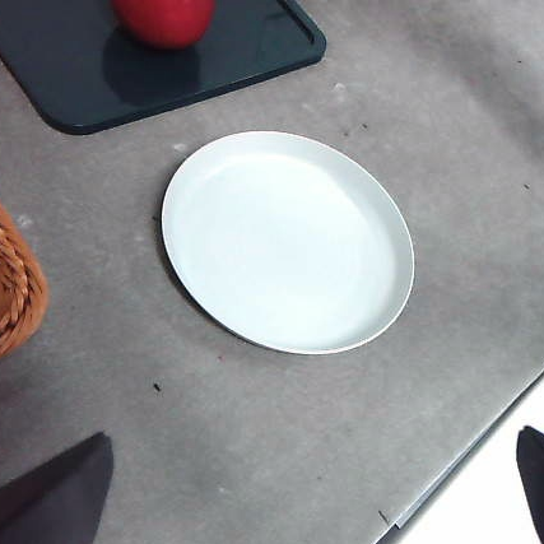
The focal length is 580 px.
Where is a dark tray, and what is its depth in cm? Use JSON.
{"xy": [91, 79], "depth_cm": 43.0}
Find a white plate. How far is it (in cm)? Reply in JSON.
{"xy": [288, 242], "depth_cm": 42.6}
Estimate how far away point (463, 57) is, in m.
0.614
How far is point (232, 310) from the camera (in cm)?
38.4
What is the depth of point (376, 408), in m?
0.392
